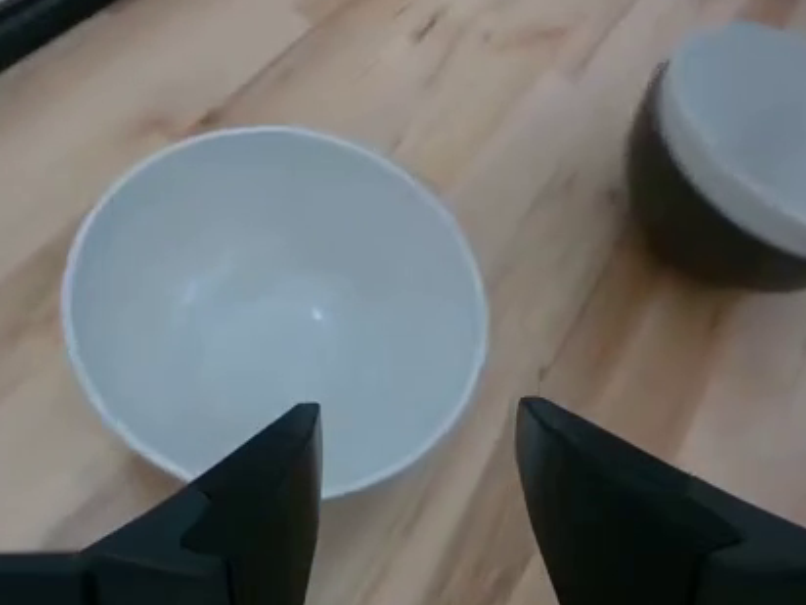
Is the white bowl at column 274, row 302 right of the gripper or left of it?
left
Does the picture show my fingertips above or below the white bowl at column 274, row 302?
below
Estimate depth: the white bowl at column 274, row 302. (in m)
0.295
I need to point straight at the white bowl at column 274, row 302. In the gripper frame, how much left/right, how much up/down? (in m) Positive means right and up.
[-0.049, -0.039]
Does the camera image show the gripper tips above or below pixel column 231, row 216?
below
